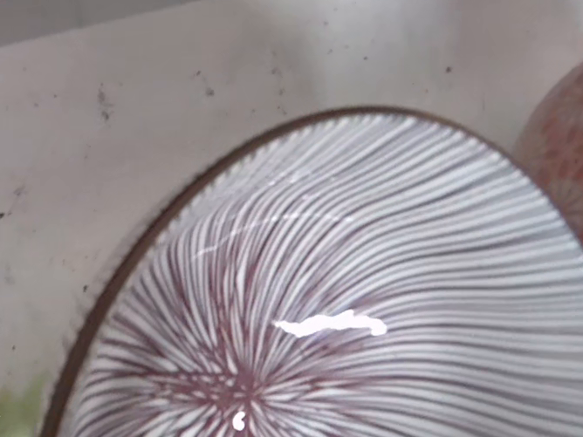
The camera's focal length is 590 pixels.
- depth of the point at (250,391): 14 centimetres.
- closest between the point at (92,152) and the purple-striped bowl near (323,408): The point at (92,152).
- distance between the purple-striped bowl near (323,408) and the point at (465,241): 5 centimetres.
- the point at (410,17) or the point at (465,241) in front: The point at (465,241).
